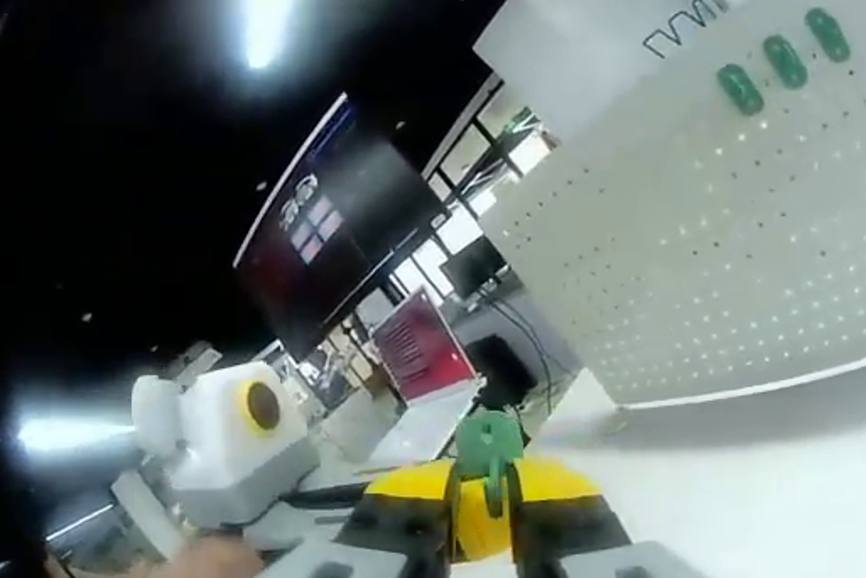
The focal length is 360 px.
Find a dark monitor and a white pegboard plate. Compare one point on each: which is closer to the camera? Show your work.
Dark monitor: pixel (480, 259), depth ≈ 302.0 cm
White pegboard plate: pixel (709, 249), depth ≈ 29.5 cm
Compare the depths: 29.5 < 302.0
Closer: white pegboard plate
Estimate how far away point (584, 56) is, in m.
2.225
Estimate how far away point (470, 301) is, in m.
3.151
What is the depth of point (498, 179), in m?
4.433
